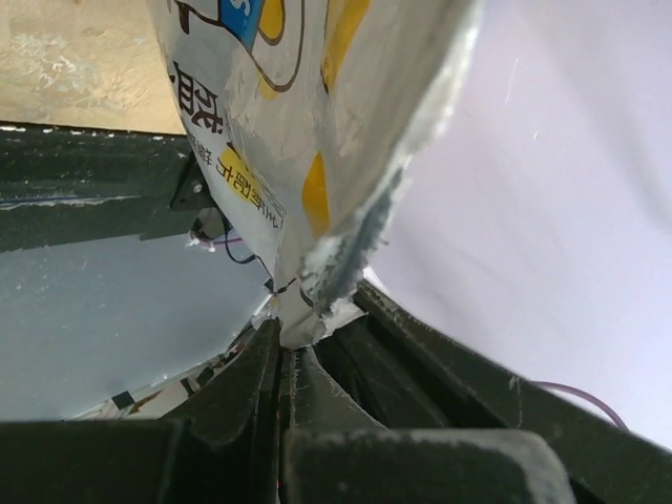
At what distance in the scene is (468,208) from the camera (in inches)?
27.03

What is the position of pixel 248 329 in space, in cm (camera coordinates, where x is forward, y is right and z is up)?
(97.8, -19.4, -16.9)

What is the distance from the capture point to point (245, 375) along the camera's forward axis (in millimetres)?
95

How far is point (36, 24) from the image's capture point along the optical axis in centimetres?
23.5

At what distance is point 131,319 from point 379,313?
505 millimetres

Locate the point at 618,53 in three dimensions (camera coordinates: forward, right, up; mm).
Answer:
(570, 344, 243)

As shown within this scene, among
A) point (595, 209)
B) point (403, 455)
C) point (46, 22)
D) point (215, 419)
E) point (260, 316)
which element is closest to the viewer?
point (403, 455)

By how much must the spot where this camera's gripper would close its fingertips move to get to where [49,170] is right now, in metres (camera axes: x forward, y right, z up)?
(0.161, -0.187, 0.084)

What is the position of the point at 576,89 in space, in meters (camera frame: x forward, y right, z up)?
(0.596, 0.308, 0.208)

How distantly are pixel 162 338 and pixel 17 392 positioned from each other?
8.44 inches

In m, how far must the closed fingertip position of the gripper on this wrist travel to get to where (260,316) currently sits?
0.818

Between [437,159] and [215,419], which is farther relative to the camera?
[437,159]

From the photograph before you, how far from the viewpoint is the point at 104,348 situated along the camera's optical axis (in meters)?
0.564

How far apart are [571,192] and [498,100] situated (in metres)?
0.160

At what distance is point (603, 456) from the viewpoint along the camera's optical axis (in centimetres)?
11.5

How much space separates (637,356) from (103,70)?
2.274ft

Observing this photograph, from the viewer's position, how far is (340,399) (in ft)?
0.274

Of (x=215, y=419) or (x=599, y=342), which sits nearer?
(x=215, y=419)

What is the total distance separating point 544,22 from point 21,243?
2.116 ft

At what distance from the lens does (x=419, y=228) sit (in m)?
0.728

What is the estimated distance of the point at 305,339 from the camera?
4.66 inches

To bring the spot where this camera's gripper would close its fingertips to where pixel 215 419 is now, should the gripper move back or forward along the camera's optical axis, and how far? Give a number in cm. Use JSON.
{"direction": "back", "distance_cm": 7.6}

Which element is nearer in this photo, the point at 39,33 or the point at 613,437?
the point at 613,437

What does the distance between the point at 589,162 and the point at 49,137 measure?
2.001ft

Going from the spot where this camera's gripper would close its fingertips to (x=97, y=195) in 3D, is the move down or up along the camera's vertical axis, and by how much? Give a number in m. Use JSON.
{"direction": "up", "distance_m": 0.071}

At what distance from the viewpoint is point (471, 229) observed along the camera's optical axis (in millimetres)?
690

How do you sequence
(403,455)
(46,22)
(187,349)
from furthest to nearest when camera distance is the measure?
(187,349), (46,22), (403,455)
